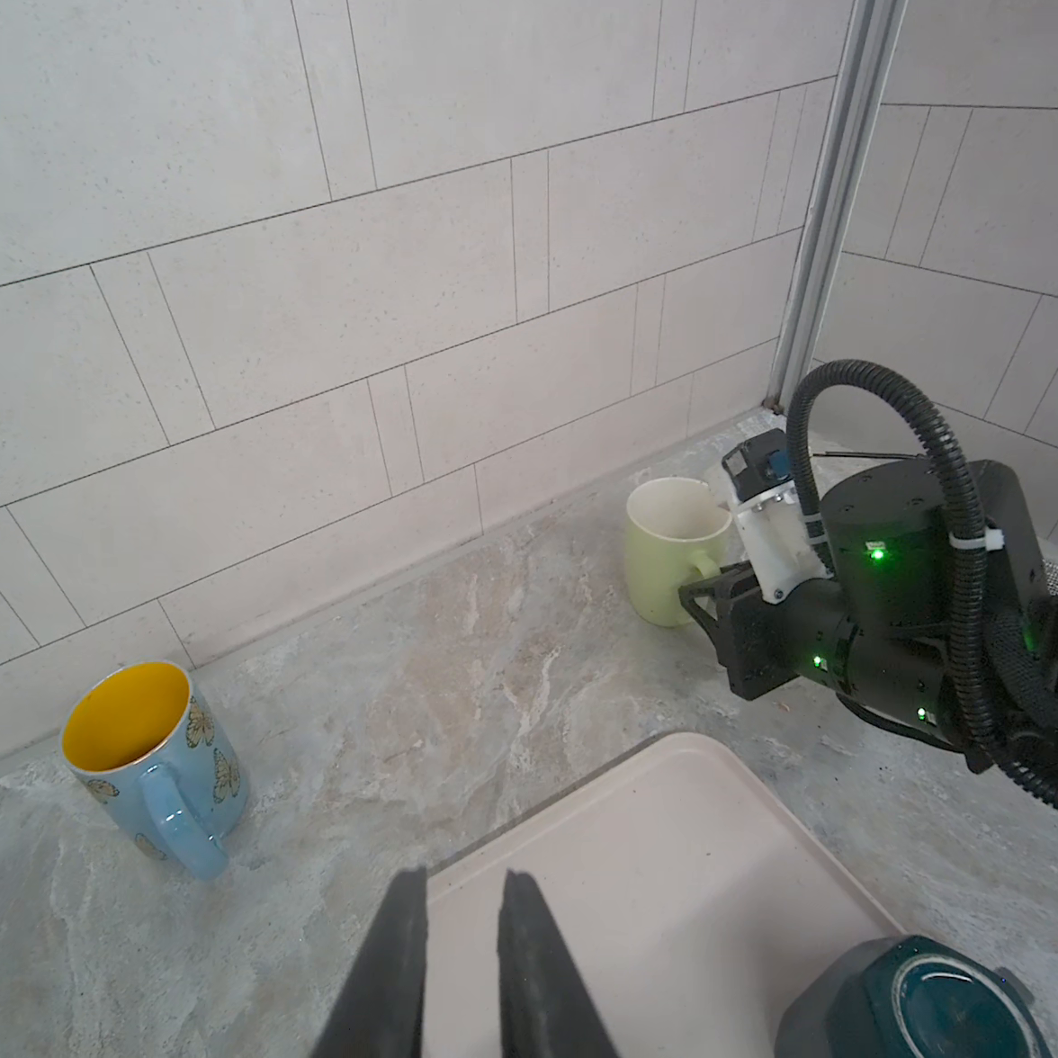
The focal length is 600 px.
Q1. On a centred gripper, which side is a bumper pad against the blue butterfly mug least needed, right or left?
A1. Right.

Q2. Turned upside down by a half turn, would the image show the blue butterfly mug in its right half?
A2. Yes.

